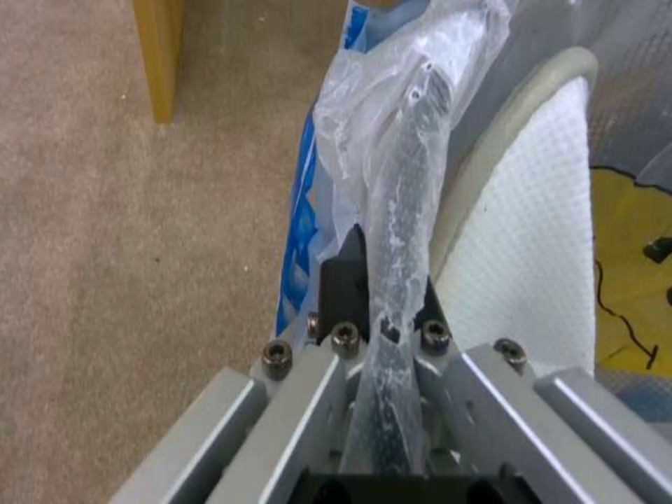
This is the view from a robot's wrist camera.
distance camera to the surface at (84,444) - 333 millimetres.
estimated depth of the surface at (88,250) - 422 millimetres.
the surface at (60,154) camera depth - 477 millimetres.
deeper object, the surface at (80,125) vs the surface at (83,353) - The surface at (80,125).
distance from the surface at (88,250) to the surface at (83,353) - 105 millimetres.
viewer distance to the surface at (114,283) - 410 millimetres.
